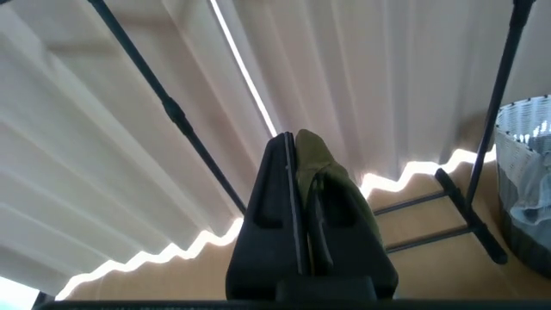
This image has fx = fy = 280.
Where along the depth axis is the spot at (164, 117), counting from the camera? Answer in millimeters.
About 830 mm.
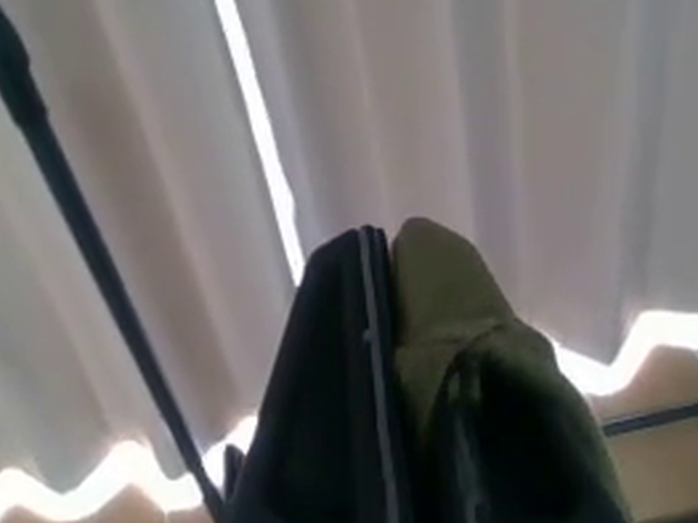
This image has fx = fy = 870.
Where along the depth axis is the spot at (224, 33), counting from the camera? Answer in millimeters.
About 802 mm.
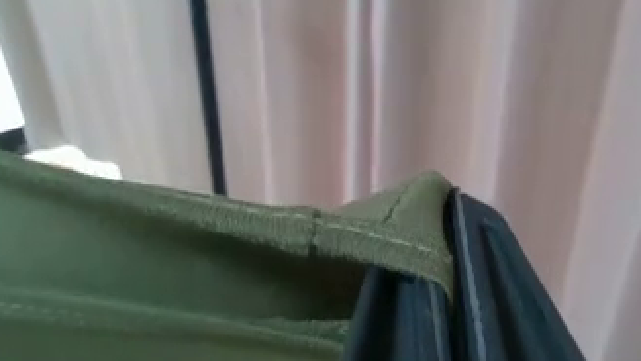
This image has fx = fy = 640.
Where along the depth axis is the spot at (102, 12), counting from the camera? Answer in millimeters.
About 1169 mm.
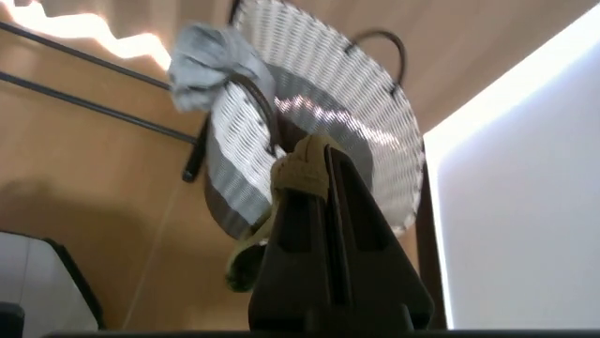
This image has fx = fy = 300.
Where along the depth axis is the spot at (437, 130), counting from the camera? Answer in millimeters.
About 1130 mm.
